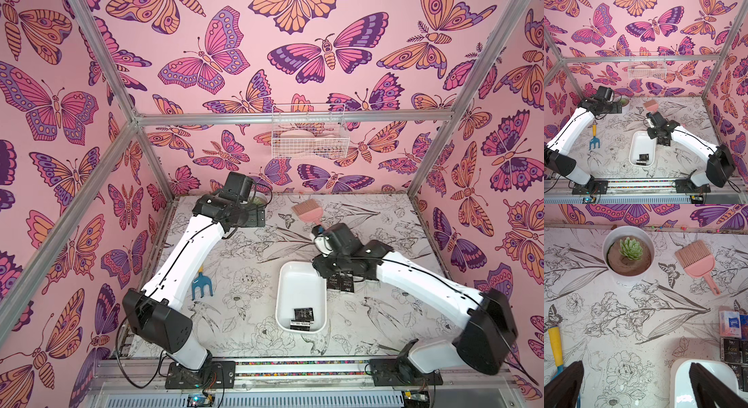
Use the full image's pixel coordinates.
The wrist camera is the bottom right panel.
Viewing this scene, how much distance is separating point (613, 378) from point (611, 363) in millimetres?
38

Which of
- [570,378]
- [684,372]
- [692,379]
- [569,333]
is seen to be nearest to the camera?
[570,378]

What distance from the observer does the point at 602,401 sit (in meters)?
0.314

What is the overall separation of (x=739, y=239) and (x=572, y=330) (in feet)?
2.218

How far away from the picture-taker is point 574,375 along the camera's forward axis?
0.078m

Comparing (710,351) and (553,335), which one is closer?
(553,335)

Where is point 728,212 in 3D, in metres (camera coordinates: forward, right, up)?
(0.419, 0.289, 0.308)

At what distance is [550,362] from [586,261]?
306 mm

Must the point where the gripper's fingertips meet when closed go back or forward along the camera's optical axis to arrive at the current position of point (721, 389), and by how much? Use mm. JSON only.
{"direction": "back", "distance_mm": 25}

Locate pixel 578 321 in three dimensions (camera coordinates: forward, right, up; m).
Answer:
(0.338, -0.206, -0.045)

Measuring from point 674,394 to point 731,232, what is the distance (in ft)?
1.921

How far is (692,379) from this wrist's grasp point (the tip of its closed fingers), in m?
0.046

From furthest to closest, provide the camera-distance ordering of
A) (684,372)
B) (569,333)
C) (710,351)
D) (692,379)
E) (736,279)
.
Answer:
1. (736,279)
2. (710,351)
3. (684,372)
4. (569,333)
5. (692,379)

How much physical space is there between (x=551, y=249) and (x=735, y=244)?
66.8cm

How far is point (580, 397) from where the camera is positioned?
0.307m

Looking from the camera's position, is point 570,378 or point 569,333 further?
point 569,333

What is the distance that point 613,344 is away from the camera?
13.43 inches

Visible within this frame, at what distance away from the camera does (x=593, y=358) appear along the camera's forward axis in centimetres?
32.7

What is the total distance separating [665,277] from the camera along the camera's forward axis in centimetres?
40.0

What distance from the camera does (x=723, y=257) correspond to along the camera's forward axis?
444mm

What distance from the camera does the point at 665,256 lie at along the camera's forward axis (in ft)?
1.357

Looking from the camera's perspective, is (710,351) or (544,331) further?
(710,351)

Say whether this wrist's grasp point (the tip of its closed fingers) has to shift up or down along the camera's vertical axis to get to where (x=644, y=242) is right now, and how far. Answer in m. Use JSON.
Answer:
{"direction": "up", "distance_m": 0.209}

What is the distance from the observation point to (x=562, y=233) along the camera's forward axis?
1.232 ft

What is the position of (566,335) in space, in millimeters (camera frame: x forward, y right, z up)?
(327, -237, -82)

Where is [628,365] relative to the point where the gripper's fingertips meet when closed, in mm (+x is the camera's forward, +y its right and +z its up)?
(242, -47, -115)

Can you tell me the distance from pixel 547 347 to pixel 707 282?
543 millimetres
